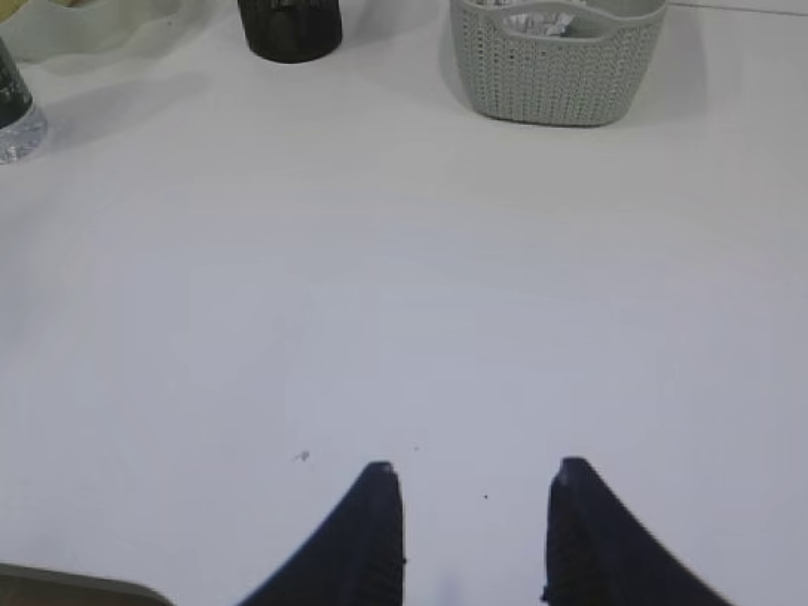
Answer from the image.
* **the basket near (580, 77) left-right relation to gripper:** Right.
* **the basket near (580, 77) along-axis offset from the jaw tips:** 42.7 cm.
